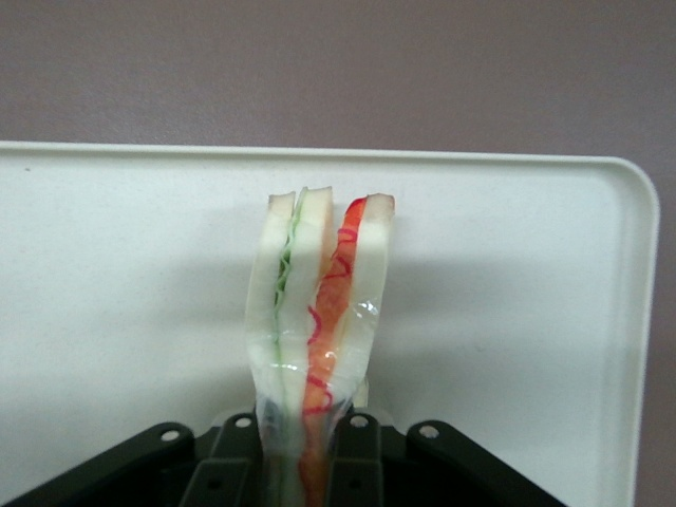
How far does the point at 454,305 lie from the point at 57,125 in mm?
217

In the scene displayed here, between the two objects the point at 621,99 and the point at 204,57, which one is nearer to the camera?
the point at 204,57

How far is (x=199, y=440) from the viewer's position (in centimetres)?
11.7

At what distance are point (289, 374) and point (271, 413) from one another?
1.2cm

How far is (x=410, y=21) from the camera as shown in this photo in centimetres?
21.1

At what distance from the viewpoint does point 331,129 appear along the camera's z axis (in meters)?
0.210

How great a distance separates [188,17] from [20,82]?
81mm

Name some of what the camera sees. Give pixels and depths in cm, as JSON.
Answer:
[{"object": "sandwich", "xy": [317, 306], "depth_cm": 13.0}]

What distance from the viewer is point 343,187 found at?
21.1 cm

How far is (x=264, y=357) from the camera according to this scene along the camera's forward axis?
0.409 feet

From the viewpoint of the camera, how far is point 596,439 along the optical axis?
0.245 metres

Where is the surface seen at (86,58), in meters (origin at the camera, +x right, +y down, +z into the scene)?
(-0.118, -0.093, 0.189)

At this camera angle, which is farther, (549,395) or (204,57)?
(549,395)

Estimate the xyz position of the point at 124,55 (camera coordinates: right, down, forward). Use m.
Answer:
(-0.102, -0.096, 0.191)

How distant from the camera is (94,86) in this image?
0.191 meters

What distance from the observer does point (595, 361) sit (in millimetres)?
246

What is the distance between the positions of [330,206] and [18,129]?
0.155 meters

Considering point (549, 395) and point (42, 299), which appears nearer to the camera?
point (42, 299)
